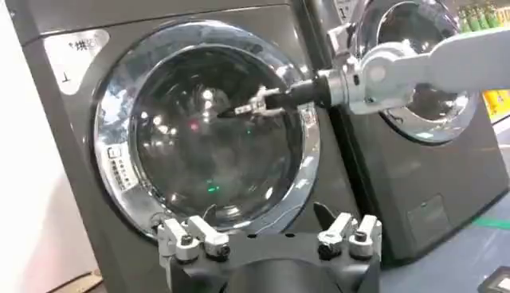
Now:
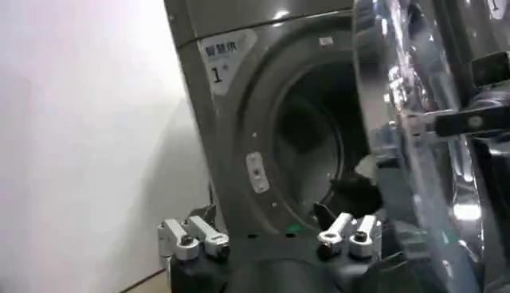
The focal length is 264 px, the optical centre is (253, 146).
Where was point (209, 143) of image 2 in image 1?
[60, 143]
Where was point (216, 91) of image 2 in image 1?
[65, 90]
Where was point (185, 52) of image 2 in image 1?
[30, 50]
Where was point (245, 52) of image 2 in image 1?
[96, 53]
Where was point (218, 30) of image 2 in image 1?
[66, 29]
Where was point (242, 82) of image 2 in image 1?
[94, 81]
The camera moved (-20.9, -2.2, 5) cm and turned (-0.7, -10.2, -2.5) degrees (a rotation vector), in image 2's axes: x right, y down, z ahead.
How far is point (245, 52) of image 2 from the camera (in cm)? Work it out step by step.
Match in image 1: (96, 53)
Lens distortion: small
Corrected for the turn = (96, 53) rotated by (0.7, 10.2, 2.5) degrees = (157, 52)
Disparity in x = 157 − 245 = -88 px
Pixels from centre = 157 − 253 = -96 px
Depth = (focal length × move right − pixels from centre × move ahead) ÷ disparity = (264 × (-20.9) − (-96) × 5) ÷ (-88) = (-5517.6 − (-480)) ÷ (-88) = -5037.6 ÷ (-88) = 57.2 cm
